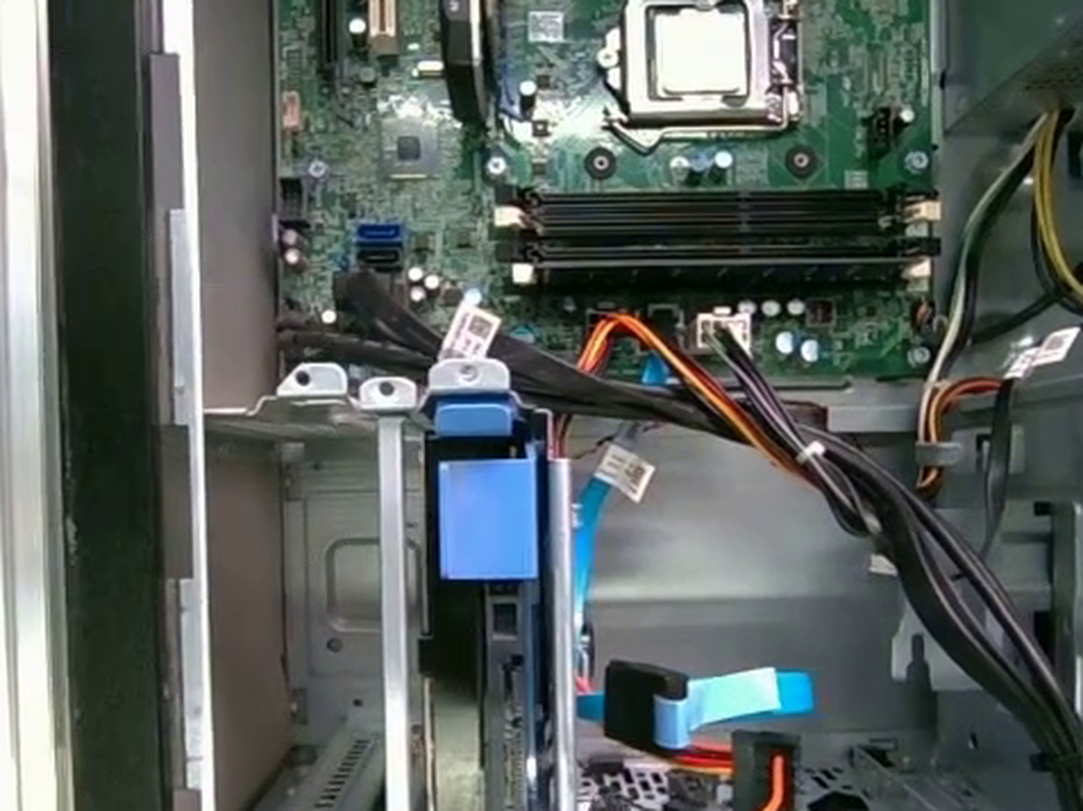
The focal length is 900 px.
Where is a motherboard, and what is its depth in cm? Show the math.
Location: (550, 137)
Edges: (278, 165), (934, 165)
Apparent size = 934 - 278 = 656 px
Physical size ≈ 24.5 cm
Depth = focal length * physical size / apparent size = 900 * 24.5 / 656 = 33.6 cm
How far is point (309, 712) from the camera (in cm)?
35.1
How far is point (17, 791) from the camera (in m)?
0.360
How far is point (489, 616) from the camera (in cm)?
20.3
